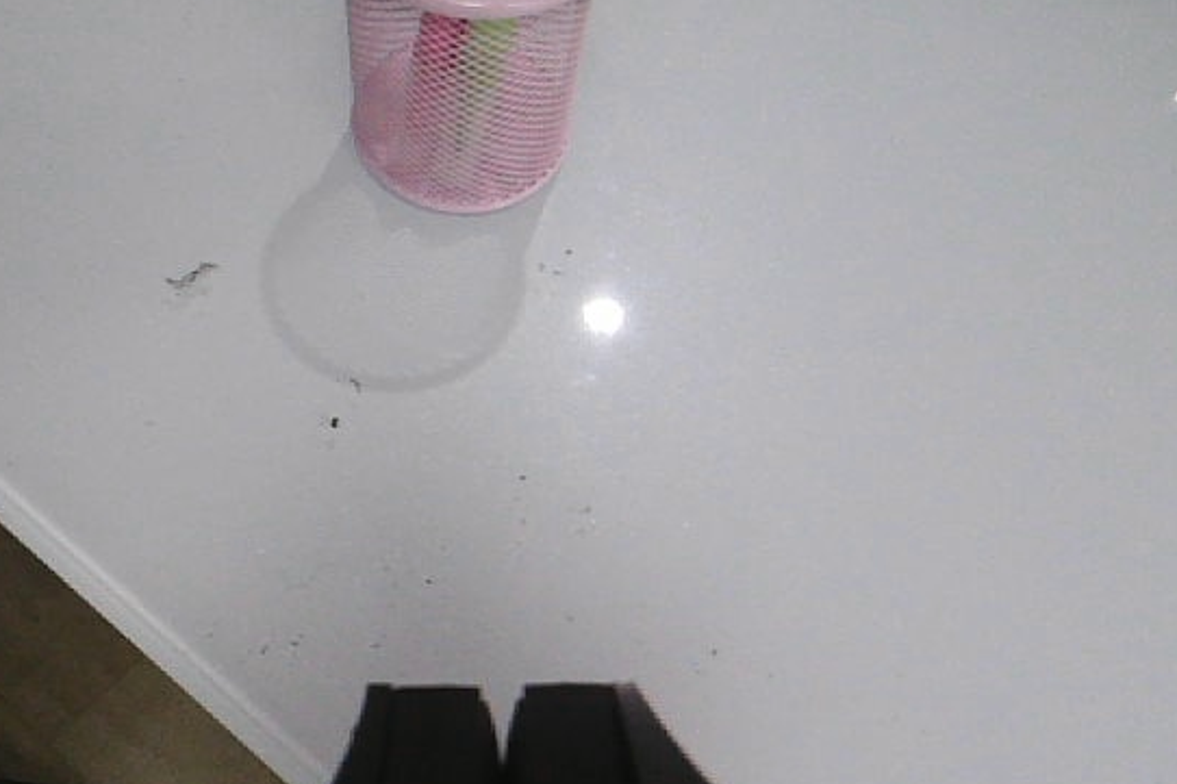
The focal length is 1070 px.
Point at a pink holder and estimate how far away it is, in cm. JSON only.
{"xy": [463, 81], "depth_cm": 33.1}
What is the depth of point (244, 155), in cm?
39.6
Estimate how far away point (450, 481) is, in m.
0.352
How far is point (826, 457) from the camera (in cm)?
36.5
